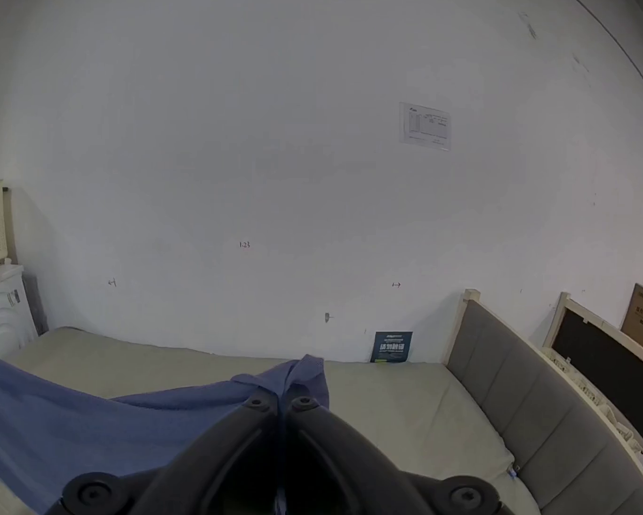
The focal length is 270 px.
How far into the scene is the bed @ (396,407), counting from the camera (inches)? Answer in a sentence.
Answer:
The picture puts the bed @ (396,407) at a depth of 31.6 inches.
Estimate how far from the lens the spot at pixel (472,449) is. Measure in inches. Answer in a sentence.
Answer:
Along the camera's viewing axis, the spot at pixel (472,449) is 22.9 inches out.
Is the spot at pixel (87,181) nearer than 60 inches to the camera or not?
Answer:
yes
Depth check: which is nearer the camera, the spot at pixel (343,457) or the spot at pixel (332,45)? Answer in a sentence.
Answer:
Between the spot at pixel (332,45) and the spot at pixel (343,457), the nearer to the camera turns out to be the spot at pixel (343,457).
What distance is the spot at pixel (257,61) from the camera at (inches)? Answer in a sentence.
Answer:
The spot at pixel (257,61) sits 32.0 inches from the camera.
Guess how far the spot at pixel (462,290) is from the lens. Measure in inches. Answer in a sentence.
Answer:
The distance from the camera to the spot at pixel (462,290) is 43.3 inches.
